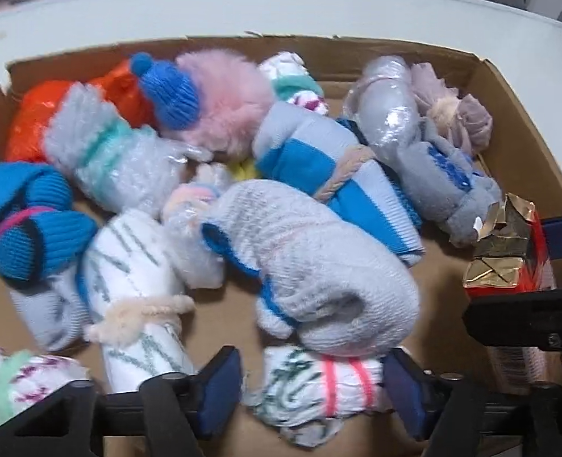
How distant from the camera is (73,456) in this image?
5.9cm

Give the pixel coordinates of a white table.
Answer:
(260, 5)

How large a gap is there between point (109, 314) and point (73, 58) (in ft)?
0.499

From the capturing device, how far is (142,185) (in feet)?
0.577

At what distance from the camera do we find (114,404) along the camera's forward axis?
8.8 cm

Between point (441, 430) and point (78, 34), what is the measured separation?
35.7cm

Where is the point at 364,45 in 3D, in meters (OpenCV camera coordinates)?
(0.046, -0.108, 0.227)

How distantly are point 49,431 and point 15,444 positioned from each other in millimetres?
16

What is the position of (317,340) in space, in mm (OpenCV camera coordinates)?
(13, 40, 146)

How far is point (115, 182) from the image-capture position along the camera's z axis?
0.175 metres

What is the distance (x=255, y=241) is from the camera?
15.4 centimetres

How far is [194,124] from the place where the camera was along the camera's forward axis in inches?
7.55

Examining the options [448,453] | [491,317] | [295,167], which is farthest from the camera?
[295,167]

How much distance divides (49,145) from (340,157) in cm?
13.6

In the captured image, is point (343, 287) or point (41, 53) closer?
point (343, 287)

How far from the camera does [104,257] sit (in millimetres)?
156

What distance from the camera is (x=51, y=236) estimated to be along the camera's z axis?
14.9cm

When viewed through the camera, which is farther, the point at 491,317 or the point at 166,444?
the point at 491,317
